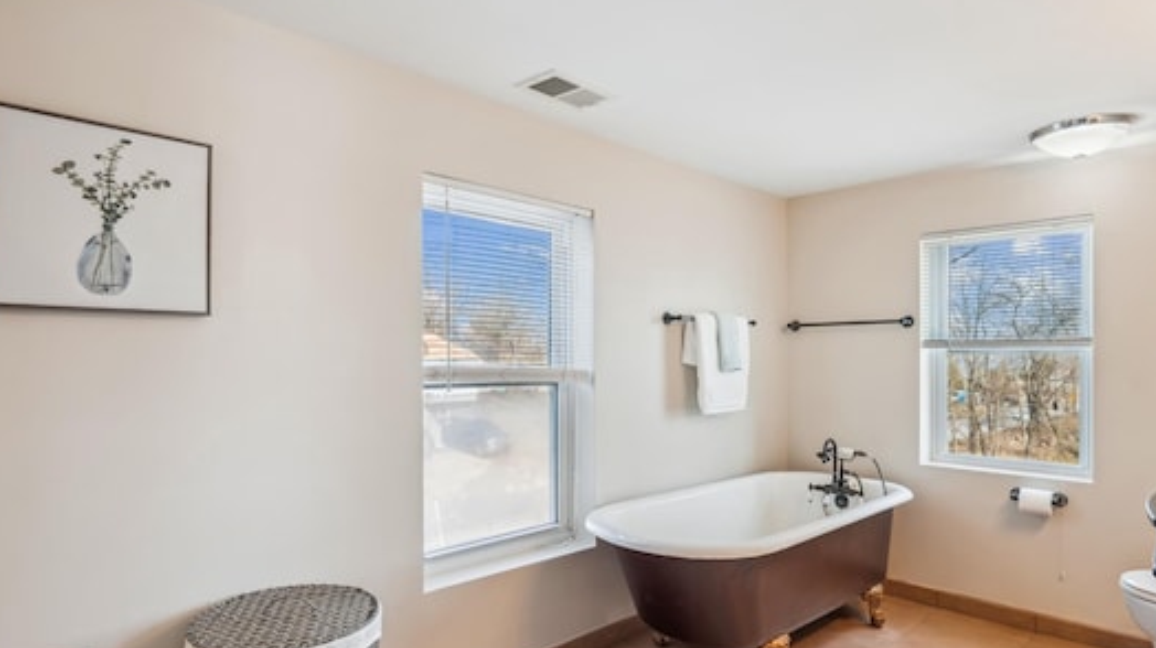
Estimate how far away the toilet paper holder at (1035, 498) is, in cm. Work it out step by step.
Opposite edges: (1008, 497), (1067, 504)
Actual size: about 27.1 cm
Size in the image = sqrt((1067 - 1008)^2 + (504 - 497)^2) = 59 px
Focal length: about 660 px
Distance = focal length * actual size / size in the image = 660 * 27.1 / 59 = 303.2 cm
